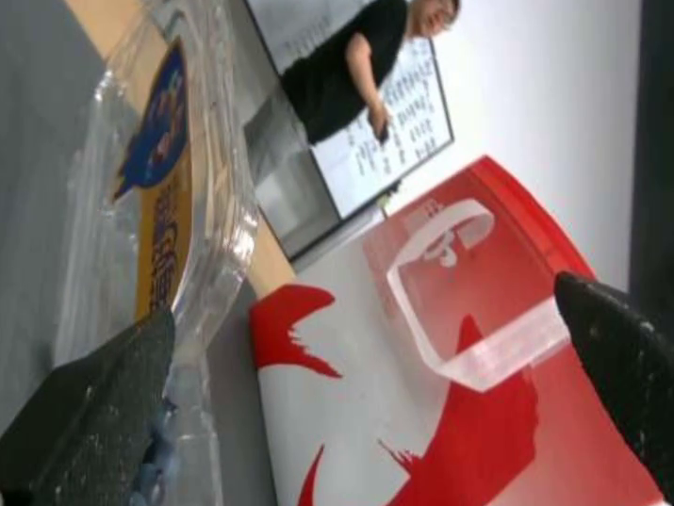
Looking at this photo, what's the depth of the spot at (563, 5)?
2.91 m
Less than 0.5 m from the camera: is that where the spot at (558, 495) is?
Yes
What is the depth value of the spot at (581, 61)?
3.15 m
